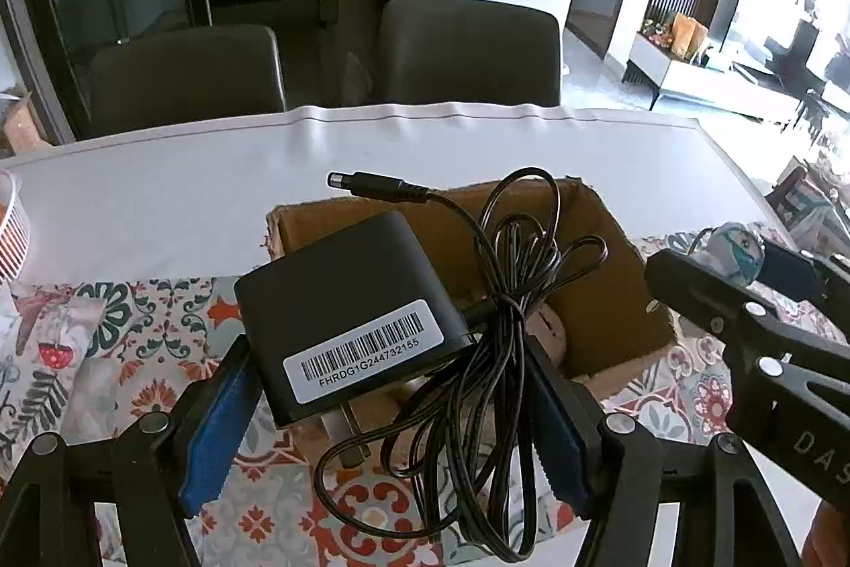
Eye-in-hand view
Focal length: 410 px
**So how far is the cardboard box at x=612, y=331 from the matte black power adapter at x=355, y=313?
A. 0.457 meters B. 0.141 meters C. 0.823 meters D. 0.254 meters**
D

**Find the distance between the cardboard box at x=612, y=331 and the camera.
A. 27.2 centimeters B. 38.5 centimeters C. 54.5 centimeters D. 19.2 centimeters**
A

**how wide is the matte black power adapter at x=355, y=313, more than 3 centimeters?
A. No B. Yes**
B

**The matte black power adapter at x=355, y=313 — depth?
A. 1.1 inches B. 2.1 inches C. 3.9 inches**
C

